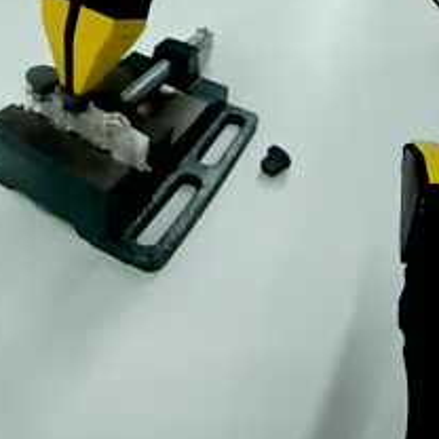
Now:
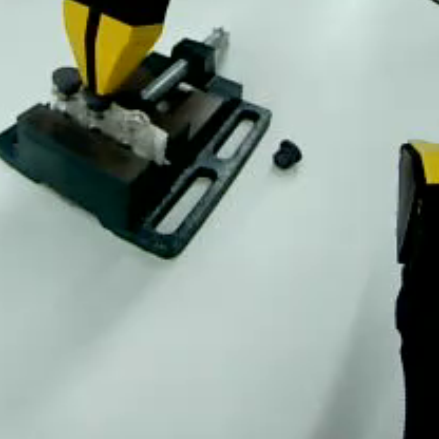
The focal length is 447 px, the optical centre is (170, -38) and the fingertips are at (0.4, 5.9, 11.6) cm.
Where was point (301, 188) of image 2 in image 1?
[290, 196]
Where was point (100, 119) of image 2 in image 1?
[77, 121]
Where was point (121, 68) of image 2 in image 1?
[101, 65]
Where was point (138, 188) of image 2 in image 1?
[117, 196]
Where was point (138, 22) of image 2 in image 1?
[120, 15]
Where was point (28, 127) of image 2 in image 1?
[1, 129]
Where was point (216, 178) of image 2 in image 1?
[200, 186]
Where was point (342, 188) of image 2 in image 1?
[333, 196]
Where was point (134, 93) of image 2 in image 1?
[113, 95]
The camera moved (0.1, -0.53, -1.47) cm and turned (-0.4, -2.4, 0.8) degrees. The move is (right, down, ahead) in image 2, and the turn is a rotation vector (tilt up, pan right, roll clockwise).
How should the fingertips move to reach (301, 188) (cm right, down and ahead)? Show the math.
Match in image 1: (290, 196)
Lens distortion: too large to triangulate
Depth ≈ 24.8 cm
Right of the camera ≈ 8.2 cm
Down from the camera ≈ 14.3 cm
From the fingertips = (right, down, depth) - fingertips = (8.2, 14.3, 24.8) - (0.4, 5.9, 11.6) = (7.8, 8.4, 13.2) cm
Is that point where the fingertips would close? no
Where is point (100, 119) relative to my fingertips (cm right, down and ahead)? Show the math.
Match in image 1: (77, 121)
Lens distortion: too large to triangulate
Depth ≈ 23.0 cm
Right of the camera ≈ -3.8 cm
Down from the camera ≈ 8.5 cm
From the fingertips = (right, down, depth) - fingertips = (-3.8, 8.5, 23.0) - (0.4, 5.9, 11.6) = (-4.2, 2.6, 11.4) cm
Is that point where the fingertips would close? no
